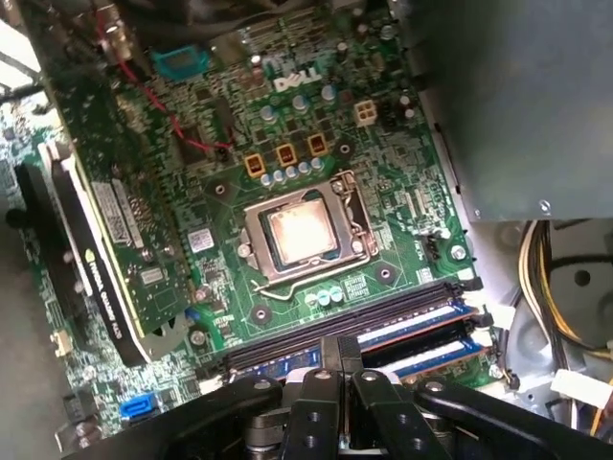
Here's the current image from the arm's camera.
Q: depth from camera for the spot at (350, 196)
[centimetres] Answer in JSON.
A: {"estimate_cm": 21.3}
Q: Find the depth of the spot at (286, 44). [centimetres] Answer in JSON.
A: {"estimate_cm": 21.6}
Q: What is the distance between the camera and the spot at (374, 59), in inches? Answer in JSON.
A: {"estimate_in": 8.5}
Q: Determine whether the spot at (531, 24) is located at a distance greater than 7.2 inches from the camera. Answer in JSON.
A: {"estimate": false}
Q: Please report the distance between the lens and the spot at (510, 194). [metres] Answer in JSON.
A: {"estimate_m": 0.173}
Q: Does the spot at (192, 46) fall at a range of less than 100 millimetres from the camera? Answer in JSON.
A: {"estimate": false}
